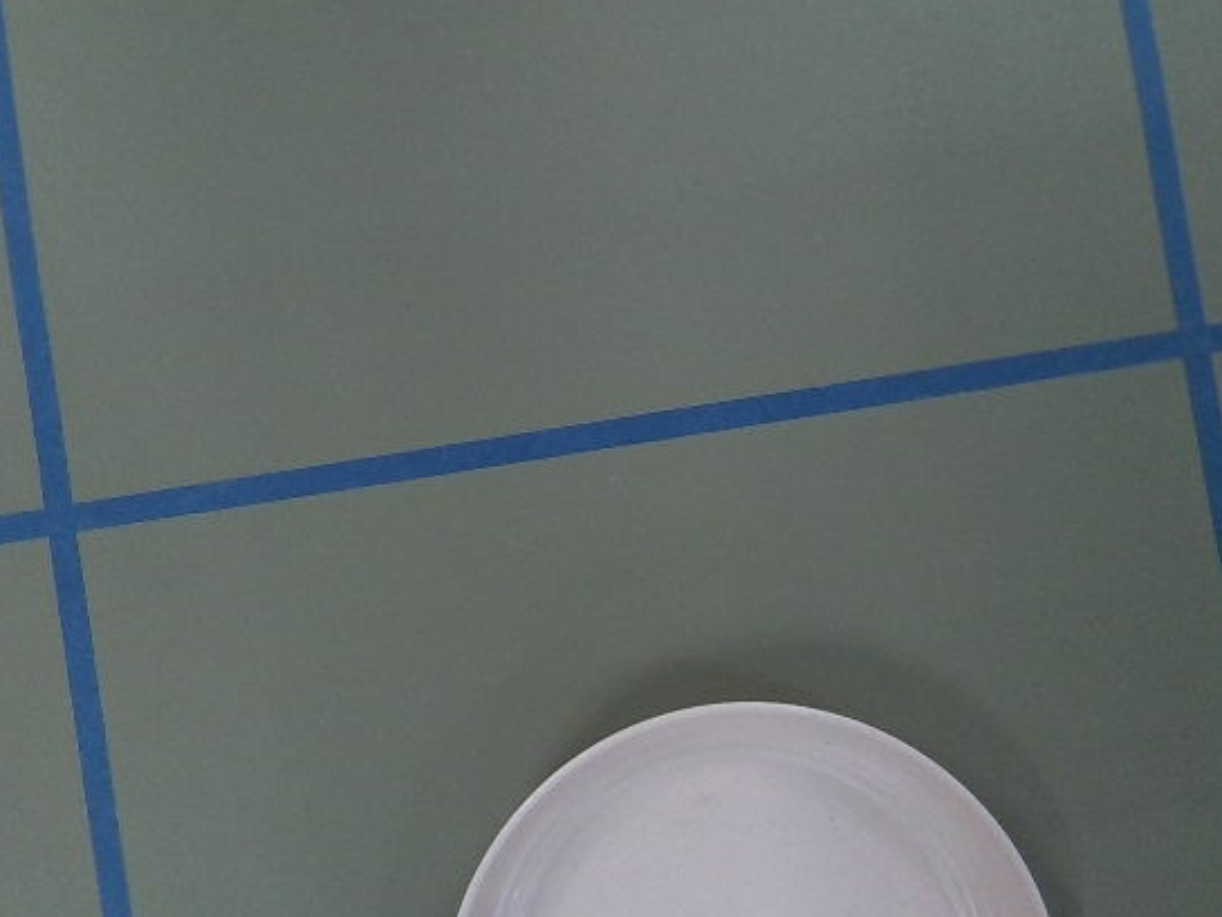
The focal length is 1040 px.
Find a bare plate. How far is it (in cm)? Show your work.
Pixel: (752, 909)
Endpoints: (471, 883), (1034, 883)
Span in the image = 1034 - 471 = 563 px
True span ~ 17.9 cm
Distance from the camera = focal length * true span / span in the image = 1040 * 17.9 / 563 = 33.1 cm
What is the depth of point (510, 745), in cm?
36.0
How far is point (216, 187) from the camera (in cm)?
36.6
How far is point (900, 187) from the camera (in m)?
0.363
